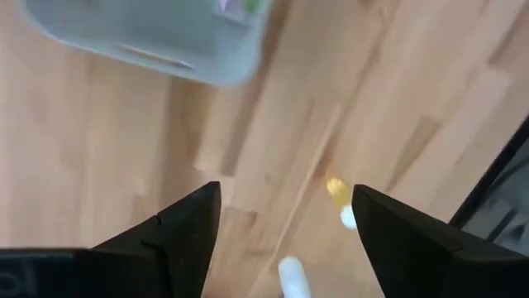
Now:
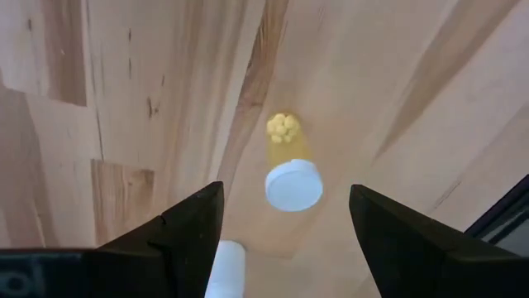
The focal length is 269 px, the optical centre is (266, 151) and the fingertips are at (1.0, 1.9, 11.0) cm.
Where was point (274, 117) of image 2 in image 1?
[331, 180]
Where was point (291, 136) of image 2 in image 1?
[340, 191]
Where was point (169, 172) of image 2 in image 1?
[267, 215]
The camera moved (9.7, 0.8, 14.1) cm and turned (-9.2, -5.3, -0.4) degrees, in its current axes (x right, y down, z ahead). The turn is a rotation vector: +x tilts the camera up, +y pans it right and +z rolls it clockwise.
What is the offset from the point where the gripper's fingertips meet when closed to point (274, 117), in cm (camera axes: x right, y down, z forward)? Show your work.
In image 1: (331, 180)
Lens distortion: small
With the camera's turn undone = (331, 180) rotated by (9.2, 5.3, 0.4) degrees = (358, 137)
Shift in x = 358 - 274 = 84 px
Pixels from centre = 358 - 266 = 92 px
Depth = (focal length * move right - pixels from centre * move ahead) / shift = (269 * 9.7 - 92 * 14.1) / 84 = (2609.3 - 1297.2) / 84 = 1312.1 / 84 = 15.6 cm
Right of the camera = (x - centre x) * depth / focal length = (274 - 266) * 15.6 / 269 = 0.5 cm
Down from the camera = (y - centre y) * depth / focal length = (117 - 151) * 15.6 / 269 = -2.0 cm
From the fingertips = (right, down, depth) - fingertips = (0.5, -2.0, 15.6) - (1.0, 1.9, 11.0) = (-0.5, -3.9, 4.6) cm
Would the fingertips close on that exact spot? no
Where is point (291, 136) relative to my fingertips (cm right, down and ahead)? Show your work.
In image 1: (340, 191)
Lens distortion: small
With the camera's turn undone = (340, 191) rotated by (9.2, 5.3, 0.4) degrees = (366, 149)
Shift in x = 366 - 291 = 75 px
Pixels from centre = 366 - 266 = 100 px
Depth = (focal length * move right - pixels from centre * move ahead) / shift = (269 * 9.7 - 100 * 14.1) / 75 = (2609.3 - 1410) / 75 = 1199.3 / 75 = 16.0 cm
Right of the camera = (x - centre x) * depth / focal length = (291 - 266) * 16.0 / 269 = 1.5 cm
Down from the camera = (y - centre y) * depth / focal length = (136 - 151) * 16.0 / 269 = -0.9 cm
From the fingertips = (right, down, depth) - fingertips = (1.5, -0.9, 16.0) - (1.0, 1.9, 11.0) = (0.5, -2.8, 5.0) cm
Would the fingertips close on that exact spot? no
